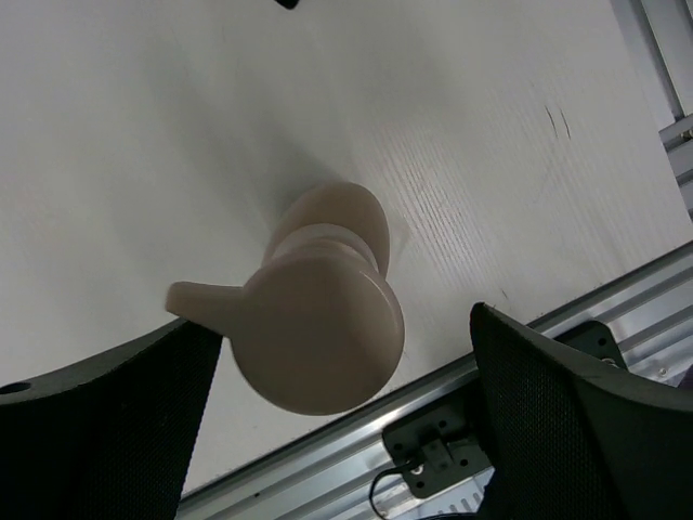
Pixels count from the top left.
Depth estimate for the beige bottle at pixel x=314, y=351, please. -> Approximately 11.4 cm.
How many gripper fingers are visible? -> Two fingers
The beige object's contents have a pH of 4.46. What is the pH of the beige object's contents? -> The pH of its contents is 4.46.
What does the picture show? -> A beige, bottle-like object with a spout sits on a pale wood-grained surface between two black gripper fingers, with metal rails along the edge.
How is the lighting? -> The lighting is rather dim, with soft shadows on the surface.
